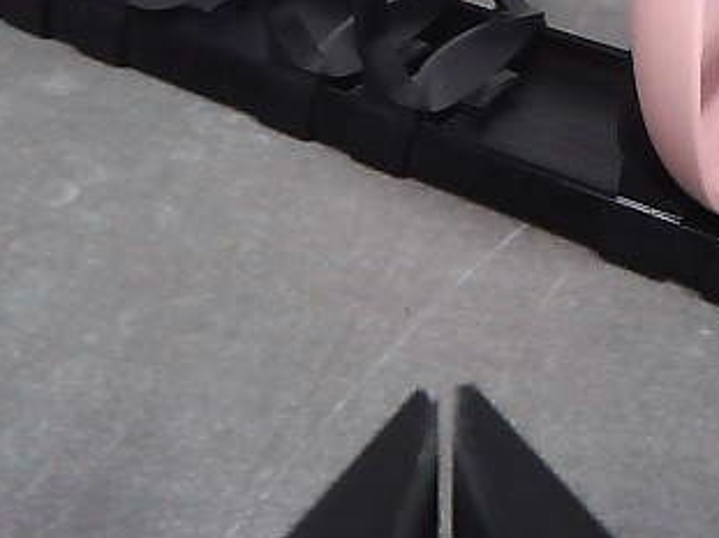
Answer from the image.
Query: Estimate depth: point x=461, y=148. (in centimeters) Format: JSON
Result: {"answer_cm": 36.0}
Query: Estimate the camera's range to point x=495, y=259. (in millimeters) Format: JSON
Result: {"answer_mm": 344}
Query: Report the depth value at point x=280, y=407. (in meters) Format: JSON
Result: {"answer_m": 0.291}
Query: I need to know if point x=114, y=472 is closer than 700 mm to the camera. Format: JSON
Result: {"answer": true}
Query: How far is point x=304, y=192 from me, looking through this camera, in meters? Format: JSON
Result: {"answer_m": 0.372}
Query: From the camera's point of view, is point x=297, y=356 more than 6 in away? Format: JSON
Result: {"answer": true}
